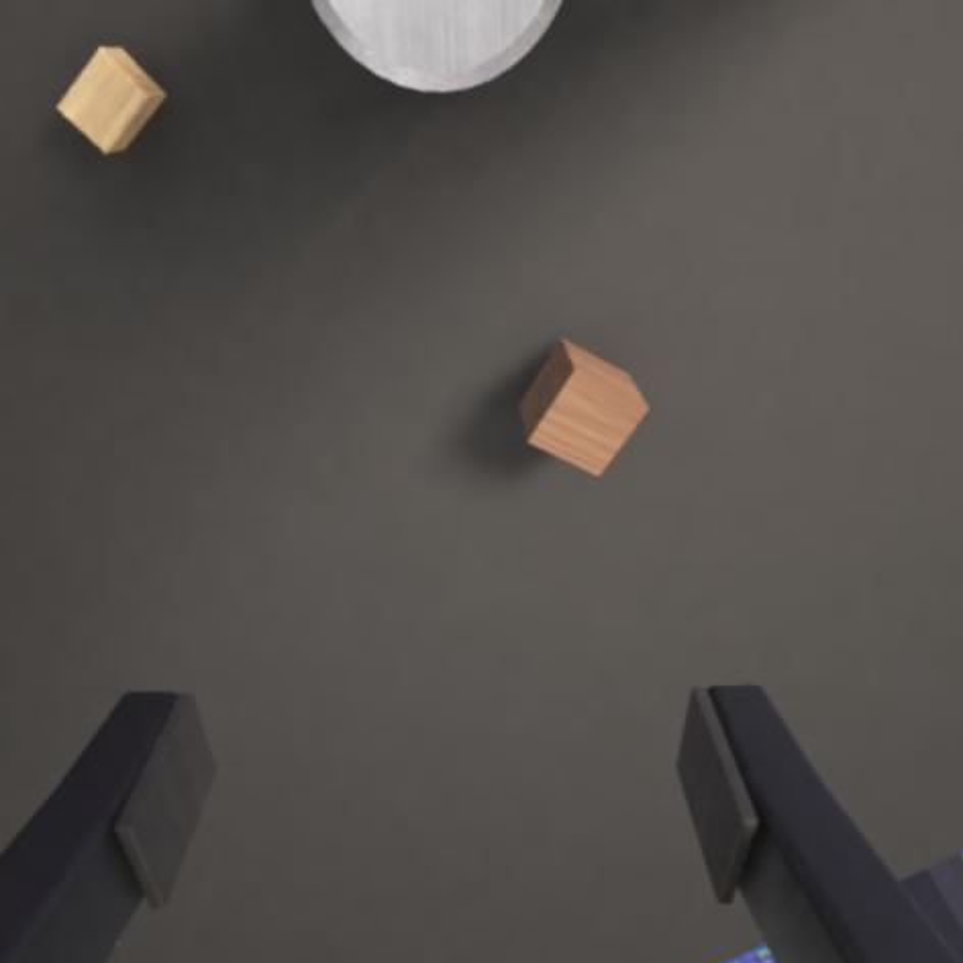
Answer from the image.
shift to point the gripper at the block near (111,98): Left by 12.9 centimetres, then up by 9.0 centimetres.
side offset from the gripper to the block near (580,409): Right by 5.3 centimetres.
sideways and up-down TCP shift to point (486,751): Right by 1.5 centimetres, then down by 31.9 centimetres.
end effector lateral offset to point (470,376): Right by 0.4 centimetres.
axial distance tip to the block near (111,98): 21.3 centimetres.
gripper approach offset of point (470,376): 24.2 centimetres.
